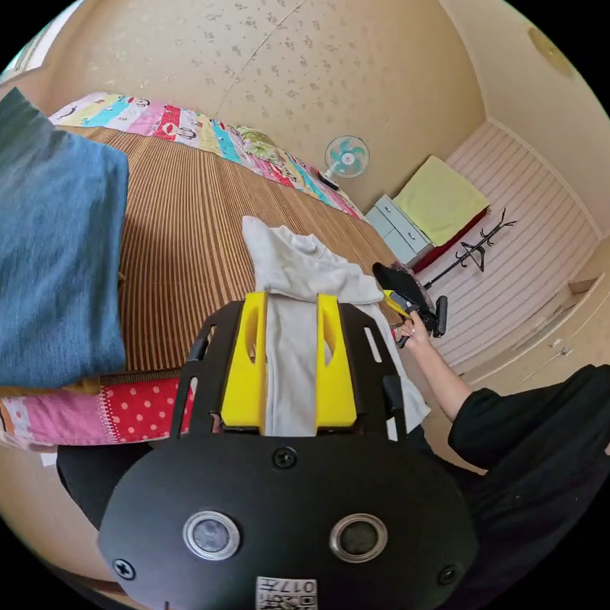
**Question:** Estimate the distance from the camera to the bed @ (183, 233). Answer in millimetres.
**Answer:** 377 millimetres

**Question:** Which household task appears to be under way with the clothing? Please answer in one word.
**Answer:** Folding

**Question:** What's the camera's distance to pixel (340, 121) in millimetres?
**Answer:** 1376 millimetres

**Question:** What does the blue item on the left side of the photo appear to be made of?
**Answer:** The blue item appears to be made of denim fabric.

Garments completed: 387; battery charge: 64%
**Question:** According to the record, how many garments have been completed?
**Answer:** 387 garments

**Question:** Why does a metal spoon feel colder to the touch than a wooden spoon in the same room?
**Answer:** Metal conducts heat away from the skin more quickly than wood does.

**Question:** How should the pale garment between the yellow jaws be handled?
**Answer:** It should be gripped gently and moved slowly so that the fabric does not stretch or bunch up.

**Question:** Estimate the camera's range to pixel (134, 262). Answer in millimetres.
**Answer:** 273 millimetres

